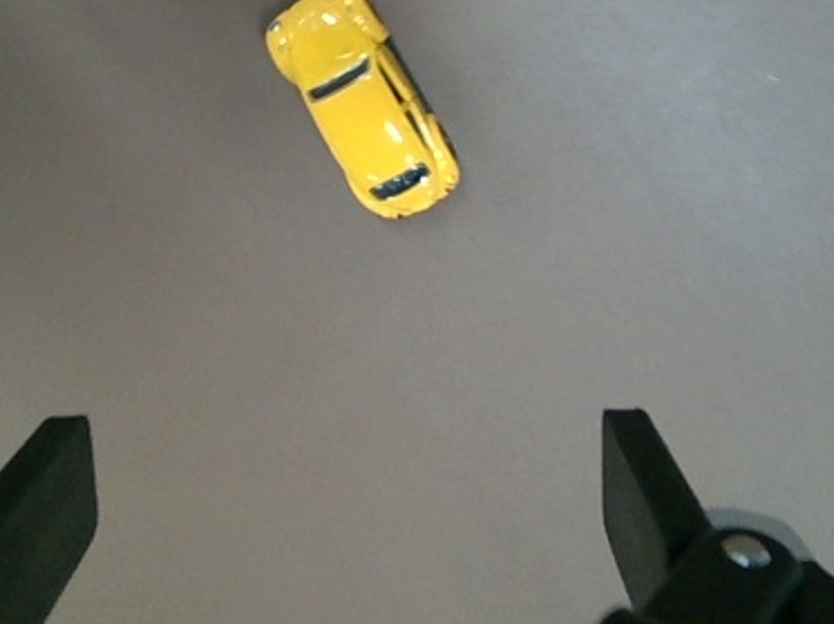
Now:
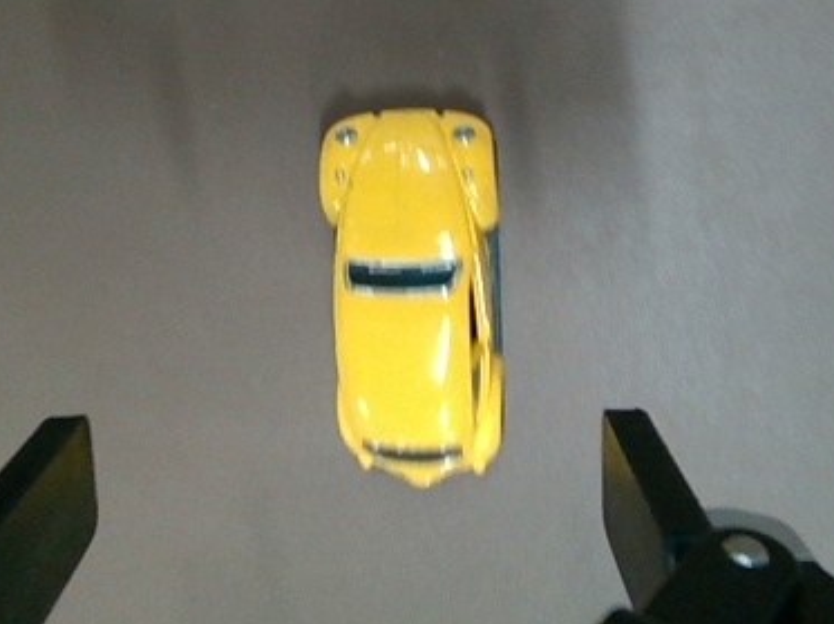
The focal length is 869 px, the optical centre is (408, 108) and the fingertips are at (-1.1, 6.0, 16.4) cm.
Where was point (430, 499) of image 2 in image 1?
[433, 220]
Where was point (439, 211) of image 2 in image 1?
[345, 40]
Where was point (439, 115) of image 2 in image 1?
out of view
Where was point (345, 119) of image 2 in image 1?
[272, 21]
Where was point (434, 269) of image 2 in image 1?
[355, 67]
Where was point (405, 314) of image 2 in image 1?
[351, 99]
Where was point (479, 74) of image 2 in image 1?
out of view
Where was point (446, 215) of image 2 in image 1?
[350, 41]
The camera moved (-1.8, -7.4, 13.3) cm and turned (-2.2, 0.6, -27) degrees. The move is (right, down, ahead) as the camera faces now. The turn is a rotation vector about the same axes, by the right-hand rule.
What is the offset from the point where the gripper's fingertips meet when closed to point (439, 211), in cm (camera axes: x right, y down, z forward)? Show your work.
Same point in image 1: (345, 40)
Lens distortion: small
Corrected for the turn = (345, 40) rotated by (2.2, -0.6, 27) degrees = (382, -16)
Parallax in y = -16 - 211 = -227 px
Pixels from centre = -16 - 108 = -124 px
Depth = (focal length * move down - pixels from centre * move ahead) / parallax = (869 * (-7.4) - (-124) * 13.3) / (-227) = (-6430.6 - (-1649.2)) / (-227) = -4781.4 / (-227) = 21.1 cm
Right of the camera = (x - centre x) * depth / focal length = (439 - 408) * 21.1 / 869 = 0.8 cm
Down from the camera = (y - centre y) * depth / focal length = (211 - 108) * 21.1 / 869 = 2.5 cm
Offset = (right, down, depth) - fingertips = (0.8, 2.5, 21.1) - (-1.1, 6.0, 16.4) = (1.9, -3.5, 4.7) cm
Would closing now pinch that exact spot? no
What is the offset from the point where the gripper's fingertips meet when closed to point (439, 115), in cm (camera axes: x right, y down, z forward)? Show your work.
Same point in image 1: out of view, so can't triangulate
Depth: about 21.5 cm
Right of the camera = (x - centre x) * depth / focal length = (439 - 408) * 21.5 / 869 = 0.8 cm
Down from the camera = (y - centre y) * depth / focal length = (115 - 108) * 21.5 / 869 = 0.2 cm
Offset = (right, down, depth) - fingertips = (0.8, 0.2, 21.5) - (-1.1, 6.0, 16.4) = (1.9, -5.8, 5.1) cm
Would closing now pinch that exact spot? no
